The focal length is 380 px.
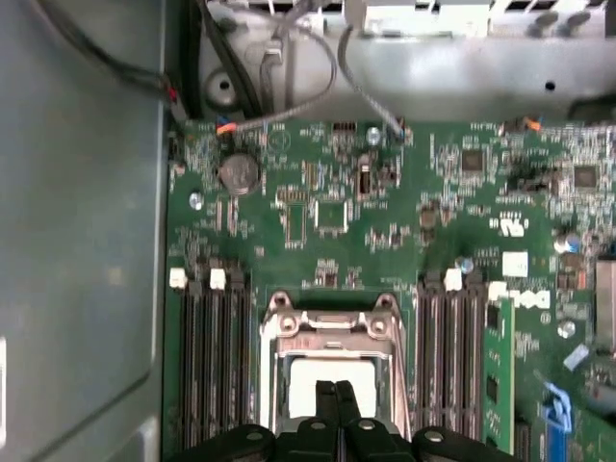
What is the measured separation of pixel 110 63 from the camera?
14.0 centimetres

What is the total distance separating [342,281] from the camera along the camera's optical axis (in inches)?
7.93

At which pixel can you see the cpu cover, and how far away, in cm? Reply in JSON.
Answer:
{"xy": [332, 328], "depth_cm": 19.5}

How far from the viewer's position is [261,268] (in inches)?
8.02

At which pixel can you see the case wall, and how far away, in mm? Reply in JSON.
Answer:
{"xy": [78, 242], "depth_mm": 137}

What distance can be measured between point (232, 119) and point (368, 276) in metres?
0.120

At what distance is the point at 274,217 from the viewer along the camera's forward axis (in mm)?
204

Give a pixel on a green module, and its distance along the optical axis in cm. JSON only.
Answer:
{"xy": [496, 376], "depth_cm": 17.7}

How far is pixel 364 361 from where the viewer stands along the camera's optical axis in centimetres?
19.2

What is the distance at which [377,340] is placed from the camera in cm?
19.3

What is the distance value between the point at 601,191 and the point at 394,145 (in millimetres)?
110

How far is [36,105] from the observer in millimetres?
115

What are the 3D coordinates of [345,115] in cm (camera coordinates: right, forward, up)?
(2.1, 21.6, 6.9)

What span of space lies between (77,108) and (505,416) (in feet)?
0.703

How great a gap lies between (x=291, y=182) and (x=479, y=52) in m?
0.131

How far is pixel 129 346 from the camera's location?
0.175m

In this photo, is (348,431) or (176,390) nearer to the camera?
(348,431)

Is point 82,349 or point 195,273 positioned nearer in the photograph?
point 82,349

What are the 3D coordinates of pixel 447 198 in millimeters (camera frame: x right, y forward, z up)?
(73, 200, 19)

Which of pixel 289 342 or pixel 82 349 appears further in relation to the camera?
pixel 289 342
